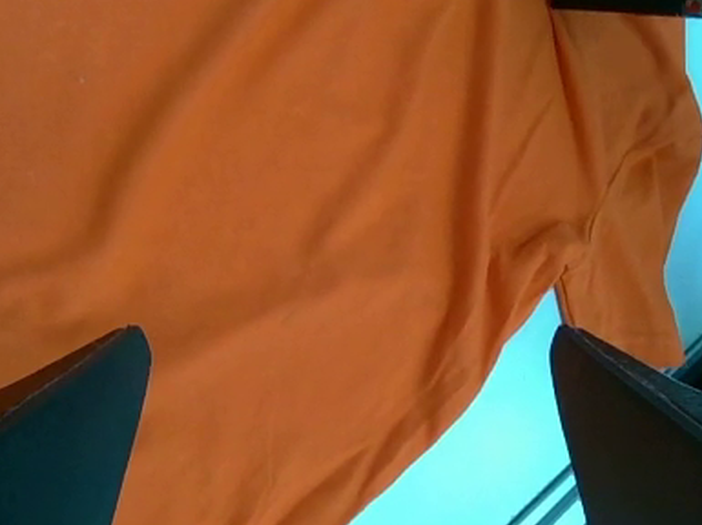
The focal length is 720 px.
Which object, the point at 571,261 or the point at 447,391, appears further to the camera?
the point at 571,261

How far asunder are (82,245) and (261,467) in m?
0.117

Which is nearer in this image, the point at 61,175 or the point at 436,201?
the point at 61,175

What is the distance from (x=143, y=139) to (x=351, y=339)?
0.127 metres

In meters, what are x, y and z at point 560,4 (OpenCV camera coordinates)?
(0.120, -0.148, 0.407)

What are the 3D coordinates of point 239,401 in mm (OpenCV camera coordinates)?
(-45, 56, 290)

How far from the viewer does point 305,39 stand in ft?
1.007

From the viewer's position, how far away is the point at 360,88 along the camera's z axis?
326mm

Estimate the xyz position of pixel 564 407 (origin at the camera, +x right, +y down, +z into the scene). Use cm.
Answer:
(4.3, 2.9, 14.4)

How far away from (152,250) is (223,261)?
0.030m

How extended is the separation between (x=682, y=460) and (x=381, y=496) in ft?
0.884

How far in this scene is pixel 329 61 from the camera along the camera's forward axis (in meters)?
0.315

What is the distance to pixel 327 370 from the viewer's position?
0.318 metres

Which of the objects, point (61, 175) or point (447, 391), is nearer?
point (61, 175)

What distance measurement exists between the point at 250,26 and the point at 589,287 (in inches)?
10.39

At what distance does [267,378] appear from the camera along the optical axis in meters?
0.298

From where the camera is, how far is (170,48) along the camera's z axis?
271 mm

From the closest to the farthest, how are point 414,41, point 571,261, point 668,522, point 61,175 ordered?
point 668,522 < point 61,175 < point 414,41 < point 571,261

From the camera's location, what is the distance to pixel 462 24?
14.41 inches

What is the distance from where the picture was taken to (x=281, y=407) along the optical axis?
303mm

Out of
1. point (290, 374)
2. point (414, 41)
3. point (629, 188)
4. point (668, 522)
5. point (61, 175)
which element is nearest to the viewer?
point (668, 522)

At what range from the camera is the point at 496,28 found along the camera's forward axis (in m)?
0.378

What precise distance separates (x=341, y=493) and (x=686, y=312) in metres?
0.341
